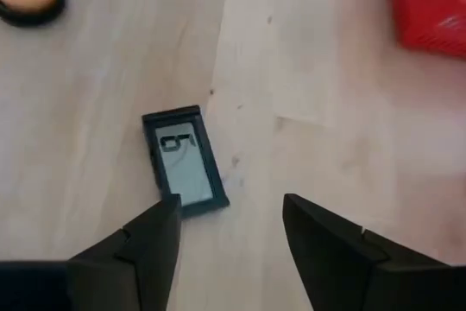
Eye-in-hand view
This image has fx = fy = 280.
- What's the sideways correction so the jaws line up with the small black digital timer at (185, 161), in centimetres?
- Left: 2.2cm
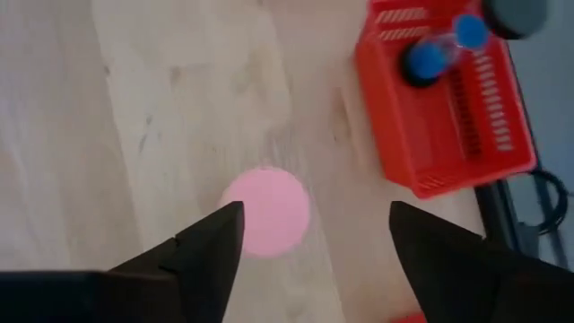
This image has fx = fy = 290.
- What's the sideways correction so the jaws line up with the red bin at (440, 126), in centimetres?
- Right: 13.1cm
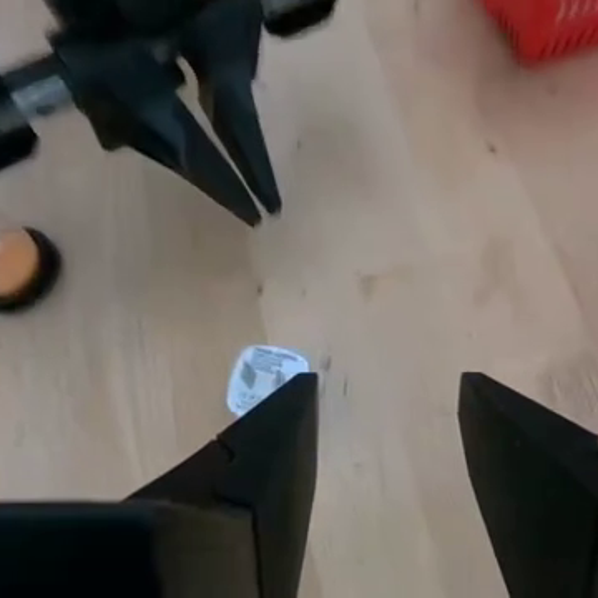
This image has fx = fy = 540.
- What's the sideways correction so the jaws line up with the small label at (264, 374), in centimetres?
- Left: 3.8cm
